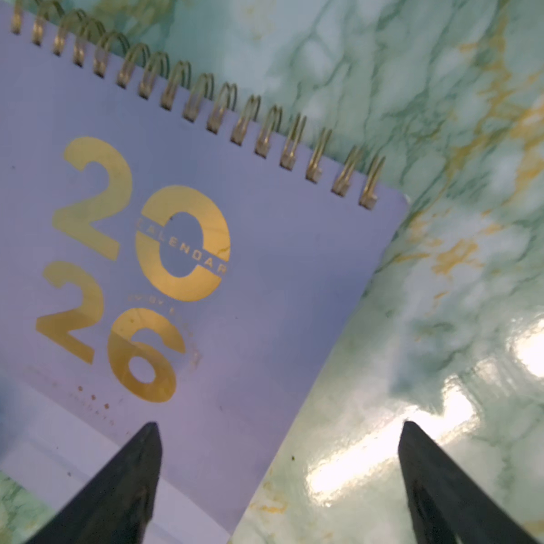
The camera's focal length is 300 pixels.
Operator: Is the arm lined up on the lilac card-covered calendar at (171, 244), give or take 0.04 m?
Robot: no
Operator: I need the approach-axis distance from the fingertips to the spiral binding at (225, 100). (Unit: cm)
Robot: roughly 5.3 cm
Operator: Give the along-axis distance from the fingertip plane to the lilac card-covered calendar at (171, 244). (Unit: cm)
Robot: roughly 3.8 cm
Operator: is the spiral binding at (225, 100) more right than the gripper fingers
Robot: no
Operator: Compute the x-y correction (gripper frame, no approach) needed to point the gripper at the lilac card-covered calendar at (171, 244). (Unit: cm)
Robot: left 3.7 cm; up 4.6 cm
